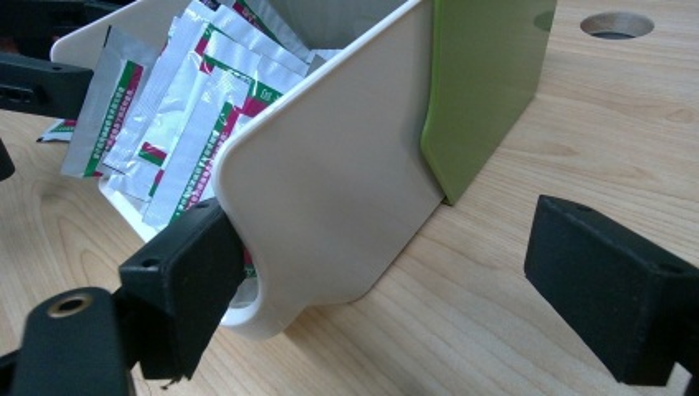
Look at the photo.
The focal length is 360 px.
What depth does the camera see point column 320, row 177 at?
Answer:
About 94 mm from the camera.
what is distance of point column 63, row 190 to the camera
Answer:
Close to 273 mm.
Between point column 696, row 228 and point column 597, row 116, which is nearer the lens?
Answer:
Point column 696, row 228 is nearer.
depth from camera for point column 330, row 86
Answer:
83 mm.
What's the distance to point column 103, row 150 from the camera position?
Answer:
It's roughly 164 mm from the lens.
